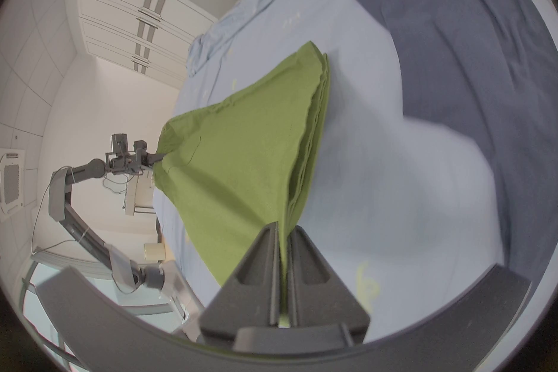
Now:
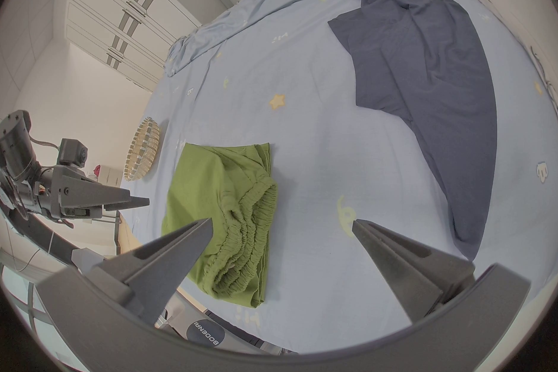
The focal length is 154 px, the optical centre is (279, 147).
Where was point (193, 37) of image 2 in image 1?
[208, 34]
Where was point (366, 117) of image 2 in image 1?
[420, 140]
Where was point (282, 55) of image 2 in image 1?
[295, 41]
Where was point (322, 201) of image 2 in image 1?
[340, 264]
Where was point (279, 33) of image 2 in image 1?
[291, 14]
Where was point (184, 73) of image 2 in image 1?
[202, 73]
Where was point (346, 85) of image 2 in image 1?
[387, 80]
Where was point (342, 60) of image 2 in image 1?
[377, 39]
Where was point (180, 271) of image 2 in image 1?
on the gripper
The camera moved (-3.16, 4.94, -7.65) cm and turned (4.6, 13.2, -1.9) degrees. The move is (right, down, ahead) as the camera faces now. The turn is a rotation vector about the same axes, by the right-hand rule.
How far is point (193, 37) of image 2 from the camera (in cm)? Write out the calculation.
In image 1: (208, 34)
Lens distortion: too large to triangulate
Depth by eye ~ 78.3 cm
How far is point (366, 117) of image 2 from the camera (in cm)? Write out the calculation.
In image 1: (420, 140)
Lens distortion: too large to triangulate
Depth by eye ~ 20.4 cm
